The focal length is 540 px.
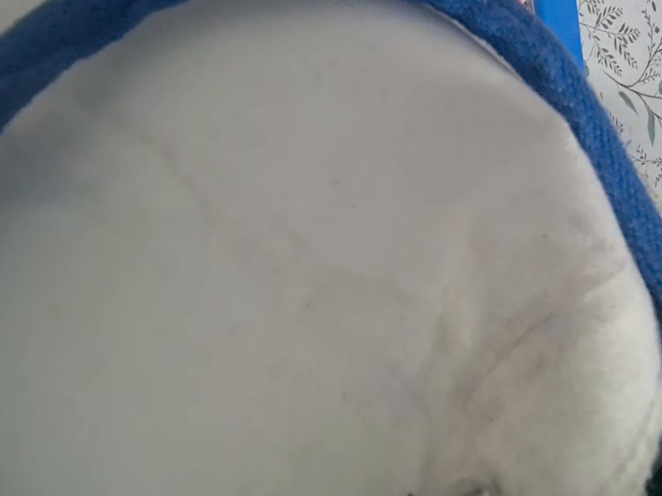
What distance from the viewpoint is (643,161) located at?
1.623ft

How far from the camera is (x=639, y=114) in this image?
488 millimetres

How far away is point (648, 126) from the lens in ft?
1.623

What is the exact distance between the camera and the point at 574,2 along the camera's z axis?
1.409ft
